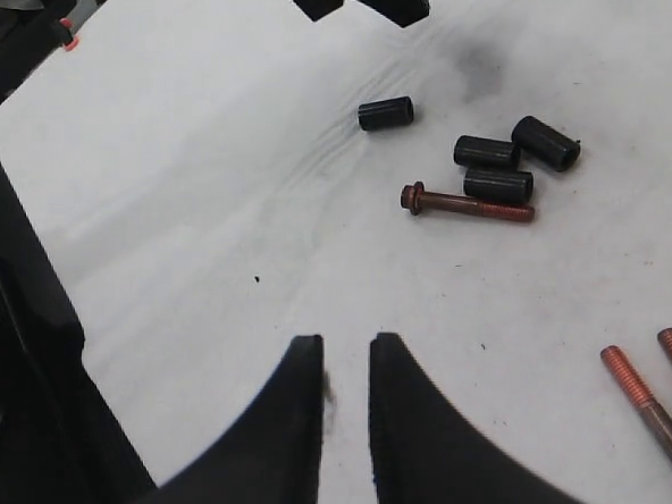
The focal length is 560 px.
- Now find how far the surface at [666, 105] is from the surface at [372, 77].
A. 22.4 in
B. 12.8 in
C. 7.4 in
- C
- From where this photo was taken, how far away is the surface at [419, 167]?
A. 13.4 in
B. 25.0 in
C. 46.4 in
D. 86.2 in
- A
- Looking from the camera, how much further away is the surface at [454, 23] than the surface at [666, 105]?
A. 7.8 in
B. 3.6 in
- B
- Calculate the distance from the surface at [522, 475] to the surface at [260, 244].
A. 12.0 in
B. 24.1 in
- A
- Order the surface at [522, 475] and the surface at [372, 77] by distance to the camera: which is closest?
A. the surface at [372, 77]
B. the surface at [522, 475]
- B
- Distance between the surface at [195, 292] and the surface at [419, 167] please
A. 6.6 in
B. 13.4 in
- A
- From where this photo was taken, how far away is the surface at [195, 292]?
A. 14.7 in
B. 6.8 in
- A
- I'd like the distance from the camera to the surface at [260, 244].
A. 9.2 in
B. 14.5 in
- B
